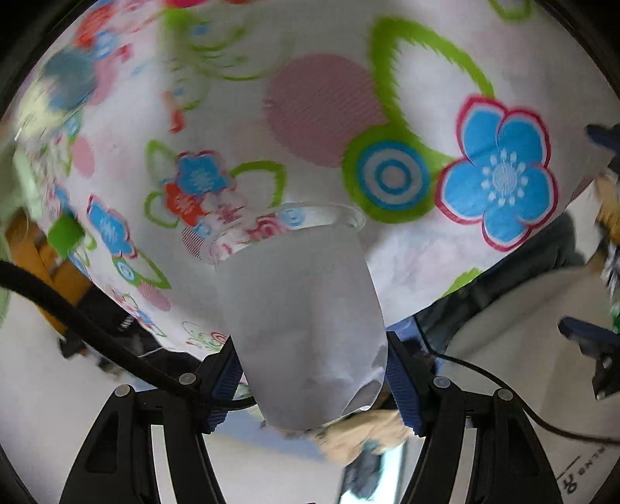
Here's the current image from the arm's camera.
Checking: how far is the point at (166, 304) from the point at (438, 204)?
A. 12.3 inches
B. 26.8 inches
A. 12.3 inches
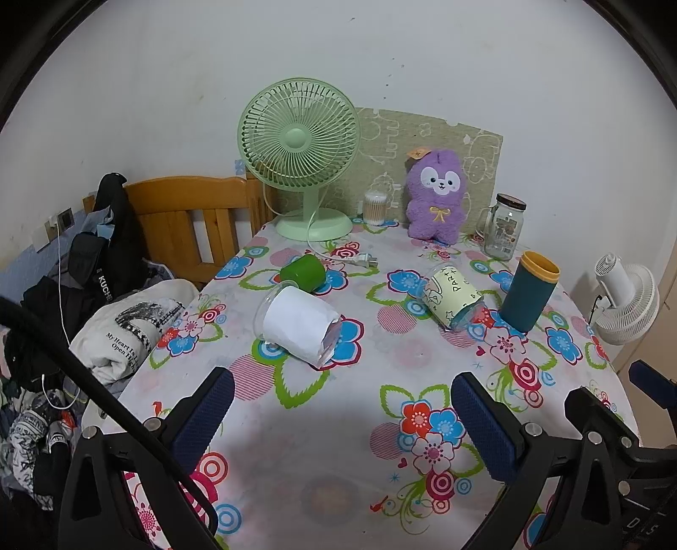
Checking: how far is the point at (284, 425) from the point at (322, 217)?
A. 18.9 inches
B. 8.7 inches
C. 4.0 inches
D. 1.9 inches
A. 18.9 inches
